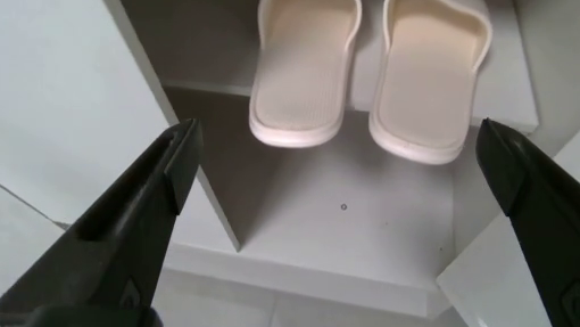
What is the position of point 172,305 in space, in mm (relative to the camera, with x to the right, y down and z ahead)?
(-194, 236, 639)

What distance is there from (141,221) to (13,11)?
227 mm

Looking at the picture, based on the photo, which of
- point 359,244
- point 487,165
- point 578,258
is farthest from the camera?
point 359,244

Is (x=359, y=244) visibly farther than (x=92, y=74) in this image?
Yes

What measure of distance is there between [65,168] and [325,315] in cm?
43.2

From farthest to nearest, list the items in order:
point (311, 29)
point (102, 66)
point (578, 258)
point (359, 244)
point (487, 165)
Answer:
point (359, 244) → point (311, 29) → point (102, 66) → point (487, 165) → point (578, 258)

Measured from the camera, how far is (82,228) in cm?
8.5

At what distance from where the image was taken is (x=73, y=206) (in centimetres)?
49.0

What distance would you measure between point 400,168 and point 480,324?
229 millimetres

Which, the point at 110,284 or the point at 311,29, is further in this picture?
the point at 311,29

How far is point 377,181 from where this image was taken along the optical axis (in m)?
0.54

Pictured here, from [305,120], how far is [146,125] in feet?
0.42

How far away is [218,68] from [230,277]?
1.298ft

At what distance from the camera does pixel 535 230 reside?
9.3cm

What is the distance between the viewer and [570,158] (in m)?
0.23

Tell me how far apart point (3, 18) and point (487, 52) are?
1.241ft

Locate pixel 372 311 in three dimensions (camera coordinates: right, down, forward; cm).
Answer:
(13.6, 24.1, 60.4)

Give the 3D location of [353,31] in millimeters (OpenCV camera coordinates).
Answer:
(60, -124, 340)

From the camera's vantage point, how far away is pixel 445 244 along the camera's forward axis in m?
0.48

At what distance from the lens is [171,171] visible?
10.7 cm

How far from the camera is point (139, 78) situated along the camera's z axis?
10.23 inches

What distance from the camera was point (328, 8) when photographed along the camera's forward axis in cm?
35.8

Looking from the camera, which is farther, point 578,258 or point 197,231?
point 197,231
